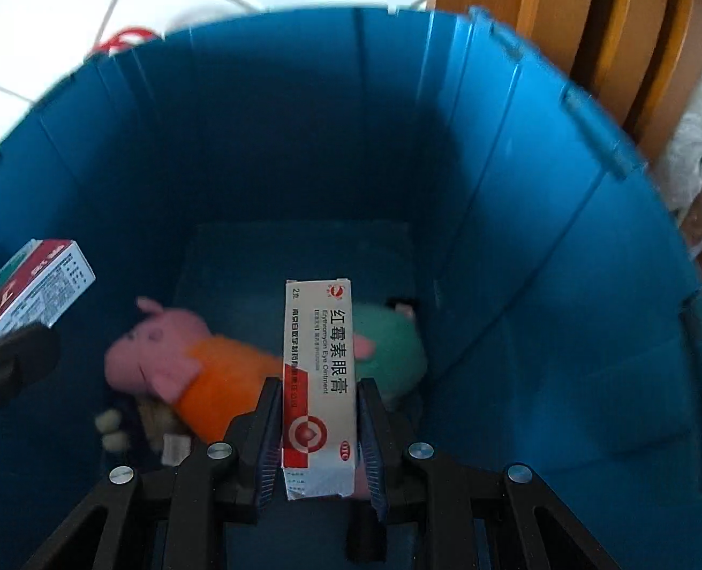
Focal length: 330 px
the point at <404, 487> or the bin near <514, 177> nearer to camera -> point at <404, 487>
camera to the point at <437, 63> distance pls
Answer in cm. Just the number. -> 25.7
Okay, how far behind the point at <578, 372> does the point at <266, 30> sit? Answer in cm. Just the number. -> 11.6
Out of the point at <326, 189> and the point at <150, 188>, which is closer in? -> point at <150, 188>
